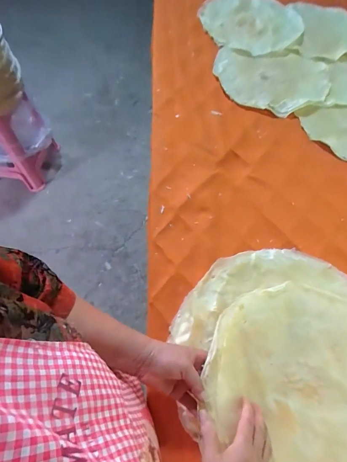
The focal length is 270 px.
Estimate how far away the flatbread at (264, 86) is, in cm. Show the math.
Edges: (213, 63), (325, 97)
Real span ≈ 39.4 cm
Apparent span = √((325 - 213)² + (97 - 63)²) = 117 px
Depth = focal length · real span / apparent span = 270 · 39.4 / 117 = 90.9 cm
